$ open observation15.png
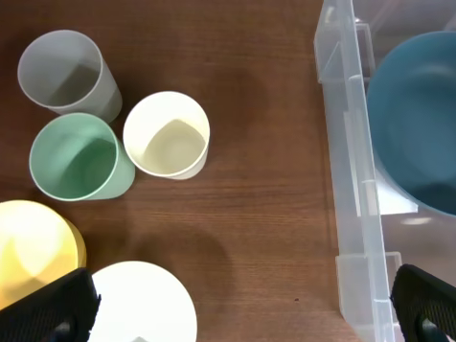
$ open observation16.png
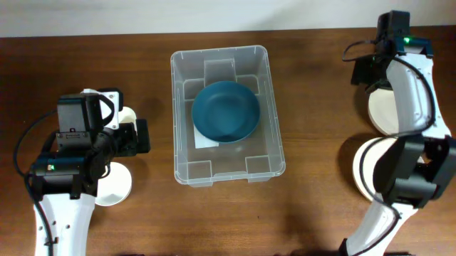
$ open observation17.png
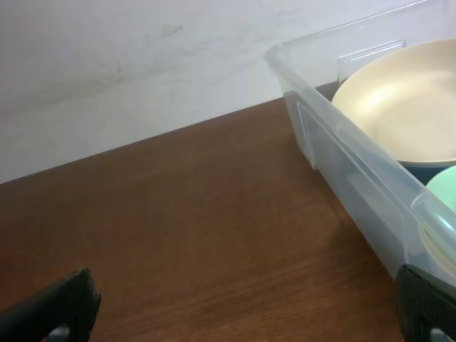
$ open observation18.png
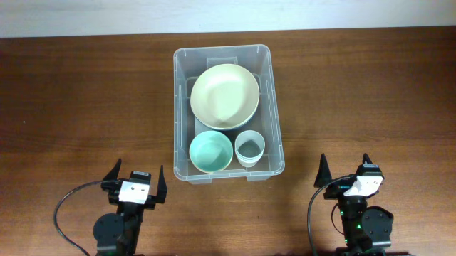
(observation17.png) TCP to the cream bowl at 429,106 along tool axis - 29.9 cm.
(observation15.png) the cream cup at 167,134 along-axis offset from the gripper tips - 26.2 cm.
